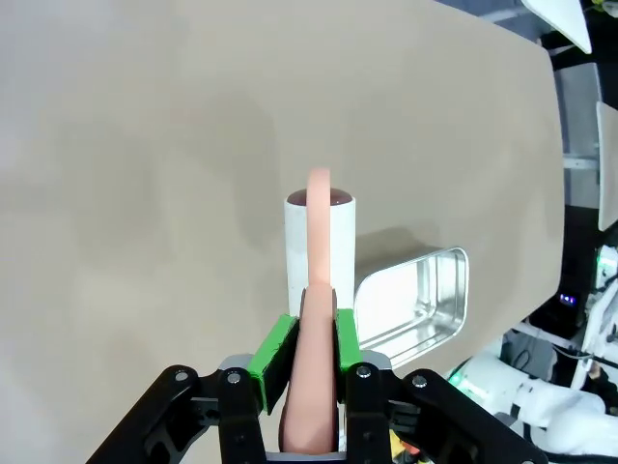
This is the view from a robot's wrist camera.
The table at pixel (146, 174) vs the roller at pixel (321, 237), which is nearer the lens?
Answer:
The nearer one is the roller.
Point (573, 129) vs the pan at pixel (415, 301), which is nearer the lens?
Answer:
The nearer one is the pan at pixel (415, 301).
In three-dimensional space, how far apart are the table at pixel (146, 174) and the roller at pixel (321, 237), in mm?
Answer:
The distance is about 198 mm.
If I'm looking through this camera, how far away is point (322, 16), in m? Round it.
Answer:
0.34 m from the camera.
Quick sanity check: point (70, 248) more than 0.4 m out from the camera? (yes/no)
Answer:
no
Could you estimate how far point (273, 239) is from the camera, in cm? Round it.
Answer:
Close to 36 cm.
